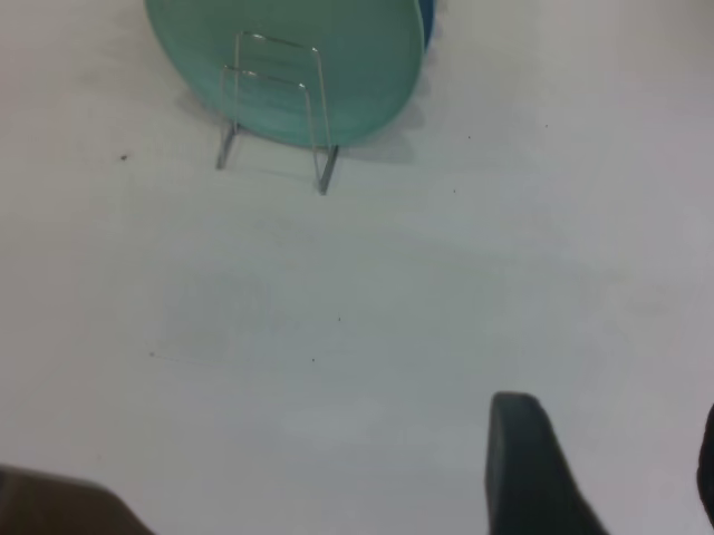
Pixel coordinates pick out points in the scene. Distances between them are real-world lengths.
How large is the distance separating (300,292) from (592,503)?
231 millimetres

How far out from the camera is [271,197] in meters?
0.522

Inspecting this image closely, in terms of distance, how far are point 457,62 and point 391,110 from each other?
0.147 metres

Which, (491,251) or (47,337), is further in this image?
(491,251)

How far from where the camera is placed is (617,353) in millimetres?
468

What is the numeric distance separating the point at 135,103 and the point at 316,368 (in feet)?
0.923

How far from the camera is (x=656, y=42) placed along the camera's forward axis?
2.093ft

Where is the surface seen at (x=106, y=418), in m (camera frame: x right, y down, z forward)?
(-0.152, 0.091, 0.426)

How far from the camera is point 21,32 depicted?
60.0 cm

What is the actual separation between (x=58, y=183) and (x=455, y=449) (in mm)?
351

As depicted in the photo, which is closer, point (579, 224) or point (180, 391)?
point (180, 391)

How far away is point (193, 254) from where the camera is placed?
49.2 cm

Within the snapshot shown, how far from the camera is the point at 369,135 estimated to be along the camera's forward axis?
0.519 meters

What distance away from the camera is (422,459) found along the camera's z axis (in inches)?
16.64

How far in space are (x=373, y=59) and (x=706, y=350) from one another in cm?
30.9

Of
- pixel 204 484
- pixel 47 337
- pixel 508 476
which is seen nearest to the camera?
pixel 508 476

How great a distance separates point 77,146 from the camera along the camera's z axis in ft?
1.766

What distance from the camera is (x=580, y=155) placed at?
56.1 cm

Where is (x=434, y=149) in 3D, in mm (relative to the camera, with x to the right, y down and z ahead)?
(68, -101, 556)

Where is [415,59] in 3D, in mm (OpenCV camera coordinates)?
(43, -144, 460)

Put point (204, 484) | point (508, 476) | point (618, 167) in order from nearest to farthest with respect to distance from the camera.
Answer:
point (508, 476) < point (204, 484) < point (618, 167)

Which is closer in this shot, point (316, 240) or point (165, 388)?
point (165, 388)

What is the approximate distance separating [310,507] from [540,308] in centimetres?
21.1
